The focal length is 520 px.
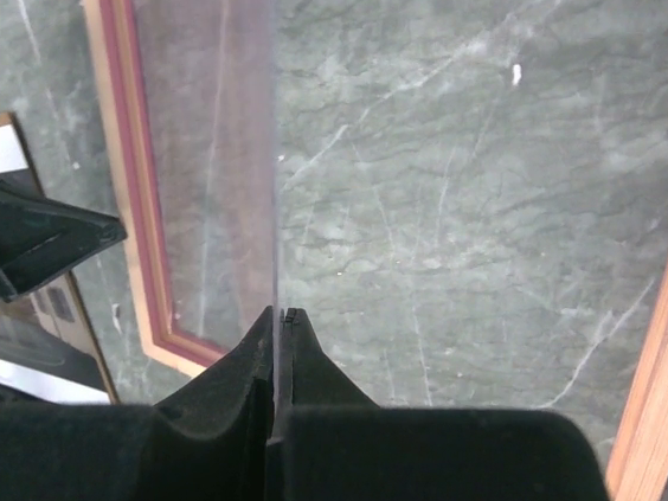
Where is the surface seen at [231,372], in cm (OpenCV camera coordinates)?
(-1.9, 2.2, 9.2)

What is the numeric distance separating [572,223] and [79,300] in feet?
1.366

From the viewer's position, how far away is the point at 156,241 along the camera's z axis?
36.4 centimetres

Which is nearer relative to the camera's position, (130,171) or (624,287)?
(624,287)

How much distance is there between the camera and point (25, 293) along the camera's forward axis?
1.051 ft

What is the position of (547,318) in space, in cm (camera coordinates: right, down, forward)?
(9.8, 3.1, 24.2)

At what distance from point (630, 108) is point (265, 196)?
0.186m

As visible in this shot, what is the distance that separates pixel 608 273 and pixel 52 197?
1.359ft

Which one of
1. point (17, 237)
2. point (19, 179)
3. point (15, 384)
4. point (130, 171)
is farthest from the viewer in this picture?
point (15, 384)

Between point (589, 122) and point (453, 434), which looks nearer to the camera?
point (453, 434)

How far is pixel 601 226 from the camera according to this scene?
217 mm

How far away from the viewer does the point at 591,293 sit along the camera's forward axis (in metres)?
0.228

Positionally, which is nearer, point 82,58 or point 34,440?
point 34,440

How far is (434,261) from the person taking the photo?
26.2 centimetres

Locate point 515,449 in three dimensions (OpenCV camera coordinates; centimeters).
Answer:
(1.1, 1.2, 3.2)

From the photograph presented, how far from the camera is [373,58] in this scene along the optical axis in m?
0.241

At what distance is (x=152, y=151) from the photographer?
1.115 ft

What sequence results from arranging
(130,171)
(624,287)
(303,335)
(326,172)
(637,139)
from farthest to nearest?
(130,171)
(326,172)
(624,287)
(637,139)
(303,335)

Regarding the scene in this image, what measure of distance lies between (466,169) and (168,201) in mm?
207

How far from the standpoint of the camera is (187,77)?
30.2cm

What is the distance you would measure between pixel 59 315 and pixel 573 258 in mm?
461

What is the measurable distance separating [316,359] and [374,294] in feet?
0.620

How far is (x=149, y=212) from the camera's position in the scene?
35.4cm
